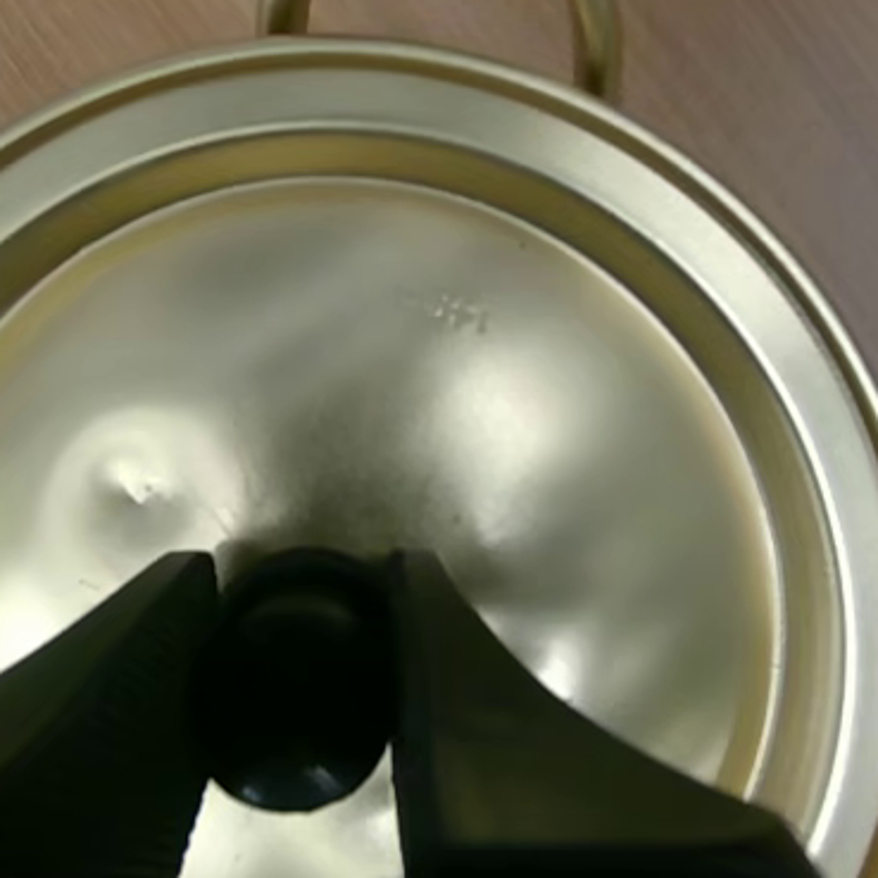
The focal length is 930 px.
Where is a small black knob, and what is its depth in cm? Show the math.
Location: (296, 700)
Endpoints: (293, 553), (293, 812)
Size in pixels = 812 - 553 = 259 px
Physical size ~ 3.3 cm
Distance from the camera = focal length * physical size / size in pixels = 930 * 3.3 / 259 = 11.8 cm
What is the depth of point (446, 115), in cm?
13.2
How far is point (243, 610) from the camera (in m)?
0.121
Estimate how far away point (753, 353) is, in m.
0.132
